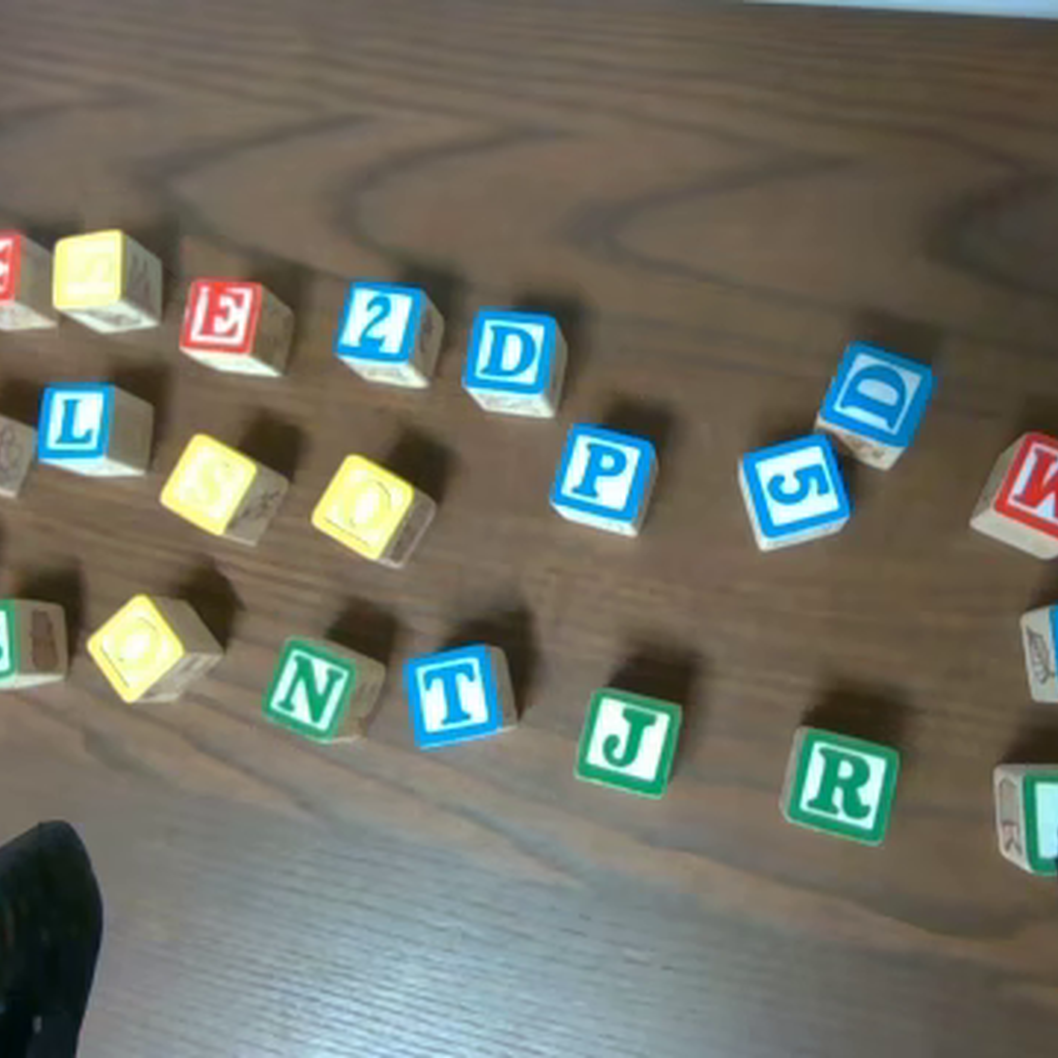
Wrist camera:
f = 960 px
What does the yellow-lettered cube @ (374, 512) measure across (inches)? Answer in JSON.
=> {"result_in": 1.4}
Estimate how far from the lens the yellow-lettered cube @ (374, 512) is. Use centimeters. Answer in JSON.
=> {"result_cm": 34.2}
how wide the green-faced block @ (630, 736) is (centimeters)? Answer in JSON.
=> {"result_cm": 3.0}
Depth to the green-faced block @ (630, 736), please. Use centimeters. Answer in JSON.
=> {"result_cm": 31.3}
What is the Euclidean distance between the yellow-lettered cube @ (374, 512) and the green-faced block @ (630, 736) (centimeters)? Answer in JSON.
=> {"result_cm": 11.9}
